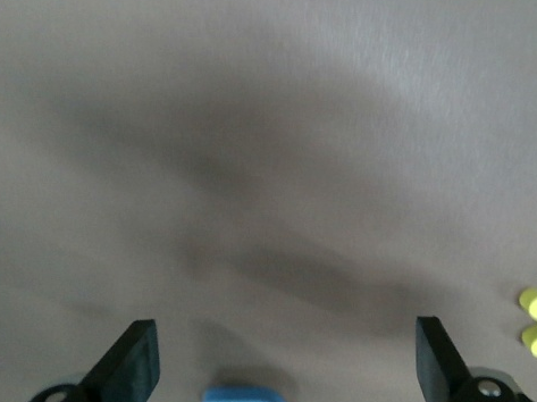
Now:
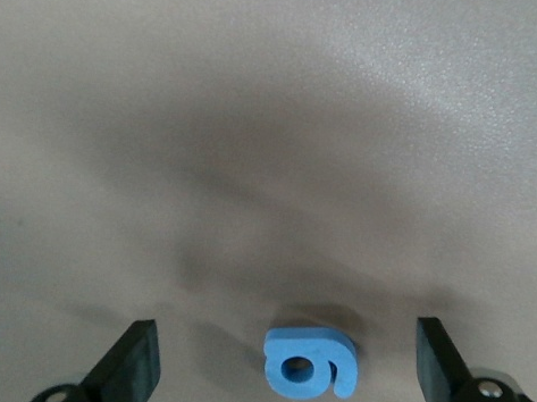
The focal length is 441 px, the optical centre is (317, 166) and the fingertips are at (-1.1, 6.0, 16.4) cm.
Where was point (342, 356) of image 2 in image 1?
out of view
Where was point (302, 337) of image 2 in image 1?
[237, 399]
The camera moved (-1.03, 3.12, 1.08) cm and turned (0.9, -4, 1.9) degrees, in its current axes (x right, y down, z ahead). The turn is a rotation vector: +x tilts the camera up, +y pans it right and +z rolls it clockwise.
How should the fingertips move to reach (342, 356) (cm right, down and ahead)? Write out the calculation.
Same point in image 1: out of view, so can't triangulate
Depth: about 15.4 cm
Right of the camera = (x - centre x) * depth / focal length = (342 - 317) * 15.4 / 441 = 0.9 cm
Down from the camera = (y - centre y) * depth / focal length = (356 - 166) * 15.4 / 441 = 6.6 cm
From the fingertips = (right, down, depth) - fingertips = (0.9, 6.6, 15.4) - (-1.1, 6.0, 16.4) = (2.0, 0.6, -1.0) cm
Is that point where the fingertips would close? yes
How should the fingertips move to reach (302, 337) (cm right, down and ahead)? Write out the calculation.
Same point in image 1: (237, 399)
Lens distortion: small
Without the rotation = (237, 399) rotated by (-0.9, 4, -1.9) degrees = (276, 408)
Disparity in y = 408 - 337 = 71 px
Pixels from centre = 408 - 166 = 242 px
Depth = (focal length * move down - pixels from centre * move ahead) / disparity = (441 * 3.12 - 242 * 1.08) / 71 = (1375.92 - 261.36) / 71 = 1114.56 / 71 = 15.7 cm
Right of the camera = (x - centre x) * depth / focal length = (302 - 317) * 15.7 / 441 = -0.5 cm
Down from the camera = (y - centre y) * depth / focal length = (337 - 166) * 15.7 / 441 = 6.1 cm
From the fingertips = (right, down, depth) - fingertips = (-0.5, 6.1, 15.7) - (-1.1, 6.0, 16.4) = (0.6, 0.1, -0.7) cm
Is that point where the fingertips would close? yes
